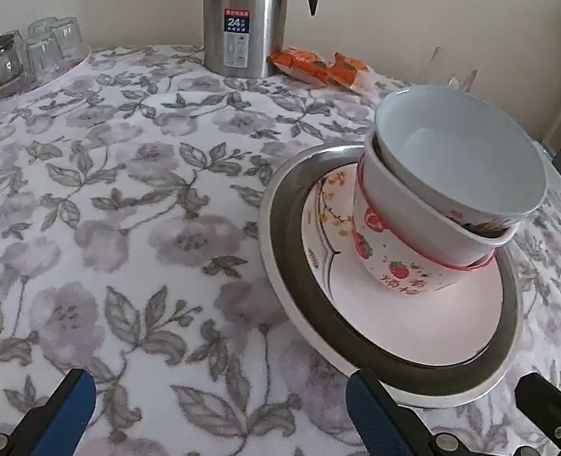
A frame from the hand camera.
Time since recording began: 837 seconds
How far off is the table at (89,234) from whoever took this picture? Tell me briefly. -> That's 26.9 centimetres.
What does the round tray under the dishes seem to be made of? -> Shiny metal, probably steel
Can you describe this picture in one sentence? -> Stacked bowls sit on a plate inside a round metal tray on a table with a floral cloth, with a metal container, orange packets and some glasses near the back and dark gripper parts at the bottom edge.
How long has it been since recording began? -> It has been 837 seconds since recording began.
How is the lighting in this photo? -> Soft and fairly even
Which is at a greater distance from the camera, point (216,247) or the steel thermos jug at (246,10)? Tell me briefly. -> The steel thermos jug at (246,10), by depth.
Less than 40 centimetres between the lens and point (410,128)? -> yes
